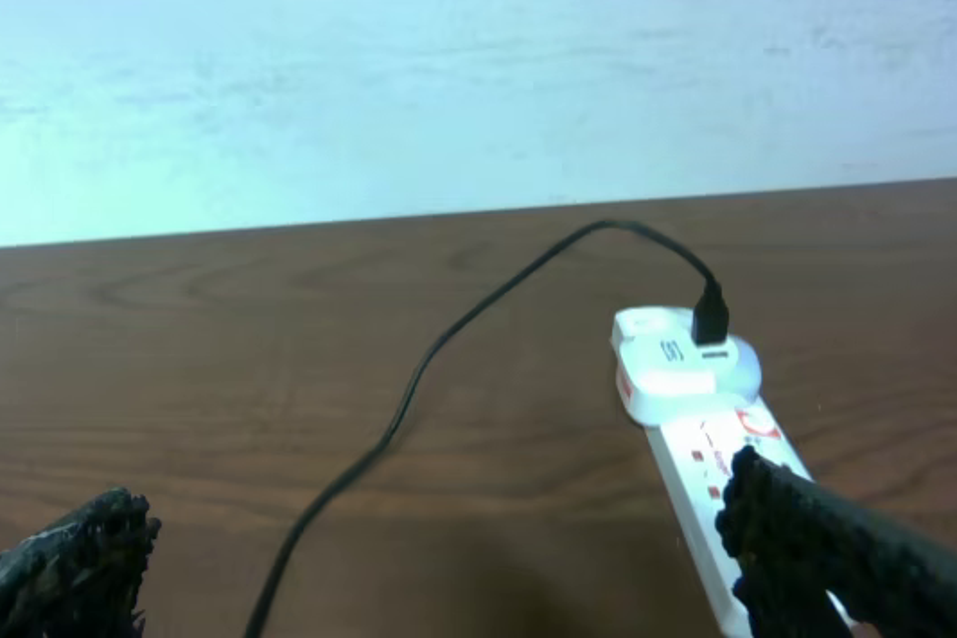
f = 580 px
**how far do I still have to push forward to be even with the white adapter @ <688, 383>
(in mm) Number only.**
185

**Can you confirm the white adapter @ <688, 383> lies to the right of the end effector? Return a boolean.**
True

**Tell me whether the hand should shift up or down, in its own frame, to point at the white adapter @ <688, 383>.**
down

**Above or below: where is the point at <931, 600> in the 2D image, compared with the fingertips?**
Below

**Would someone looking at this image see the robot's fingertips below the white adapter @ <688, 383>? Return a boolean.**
True

